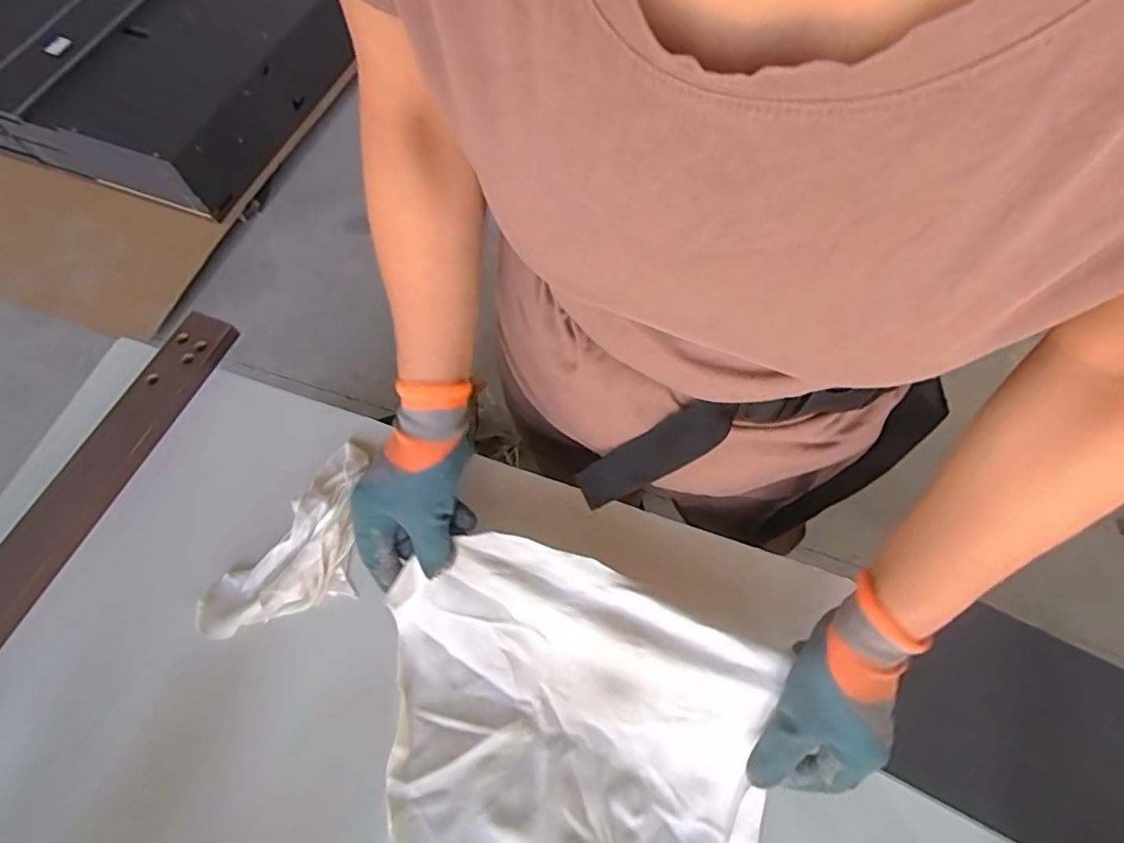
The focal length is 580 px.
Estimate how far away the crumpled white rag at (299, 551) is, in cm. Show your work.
Endpoints: (366, 453), (201, 633)
Physical span ≈ 20.7 cm
Apparent span = √((366 - 201)² + (633 - 453)²) = 244 px
Depth = focal length × physical span / apparent span = 580 × 20.7 / 244 = 49.2 cm
